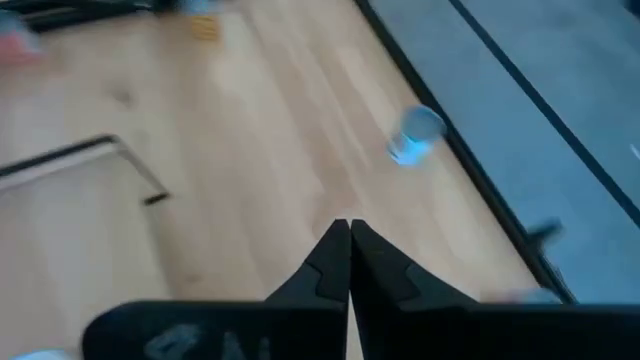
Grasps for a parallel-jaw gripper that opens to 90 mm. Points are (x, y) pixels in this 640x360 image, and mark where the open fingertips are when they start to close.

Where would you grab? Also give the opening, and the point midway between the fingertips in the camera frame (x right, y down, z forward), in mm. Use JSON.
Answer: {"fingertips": [[394, 120], [438, 148]], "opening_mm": 84, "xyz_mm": [158, -72, 521]}

